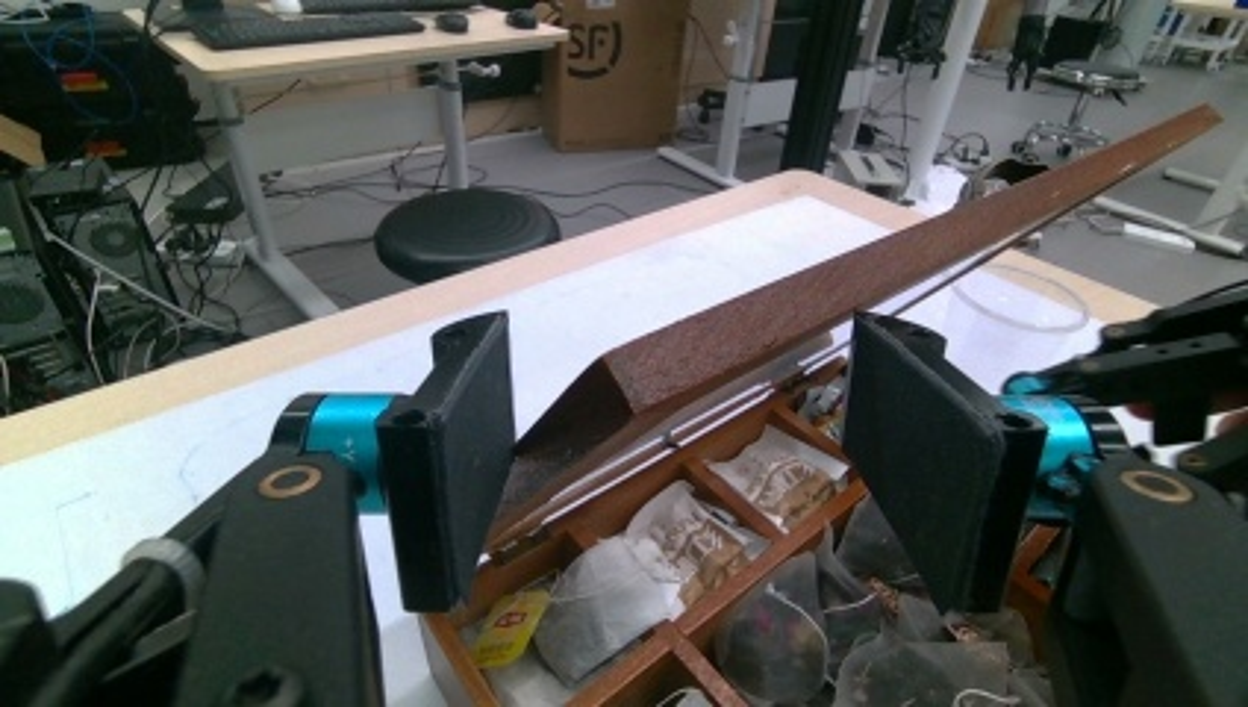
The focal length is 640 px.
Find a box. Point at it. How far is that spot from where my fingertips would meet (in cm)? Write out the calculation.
Where the fingertips would meet: pixel (678, 395), depth ≈ 11.4 cm
Box: pixel (613, 72), depth ≈ 251.0 cm
Forward = object depth − fingertip depth = 251.0 − 11.4 = 239.6 cm
Right of the fingertips ≈ -5.2 cm
Down from the fingertips ≈ -111.5 cm
Distance = √(forward² + right² + down²) = √(239.6² + (-5.2)² + (-111.5)²) = 264.3 cm
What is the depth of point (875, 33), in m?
2.456
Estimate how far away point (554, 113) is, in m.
2.564
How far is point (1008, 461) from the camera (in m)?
0.070
